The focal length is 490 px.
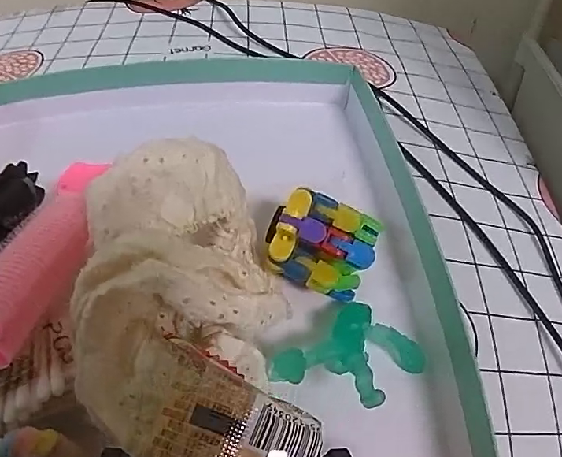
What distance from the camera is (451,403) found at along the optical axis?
17.1 centimetres

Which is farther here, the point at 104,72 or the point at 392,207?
the point at 104,72

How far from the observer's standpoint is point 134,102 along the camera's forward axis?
0.915ft

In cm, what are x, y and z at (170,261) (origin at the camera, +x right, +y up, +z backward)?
(-3.2, -1.0, -14.0)

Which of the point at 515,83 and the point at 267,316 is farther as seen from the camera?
the point at 515,83

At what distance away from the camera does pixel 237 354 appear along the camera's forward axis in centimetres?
15.8

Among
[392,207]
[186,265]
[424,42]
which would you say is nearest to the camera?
[186,265]

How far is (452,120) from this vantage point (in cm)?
31.6

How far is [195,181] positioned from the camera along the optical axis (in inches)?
6.76

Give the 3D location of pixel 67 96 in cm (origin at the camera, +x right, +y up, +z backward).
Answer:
(-12.5, 8.5, -26.8)

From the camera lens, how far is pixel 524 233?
25.6cm

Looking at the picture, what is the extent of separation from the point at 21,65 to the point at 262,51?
0.182 meters

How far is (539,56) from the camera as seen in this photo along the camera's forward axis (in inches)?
16.12

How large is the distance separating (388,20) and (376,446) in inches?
14.53

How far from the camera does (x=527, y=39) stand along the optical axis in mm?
433

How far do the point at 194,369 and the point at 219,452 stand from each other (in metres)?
0.021

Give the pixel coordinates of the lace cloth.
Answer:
[164,258]
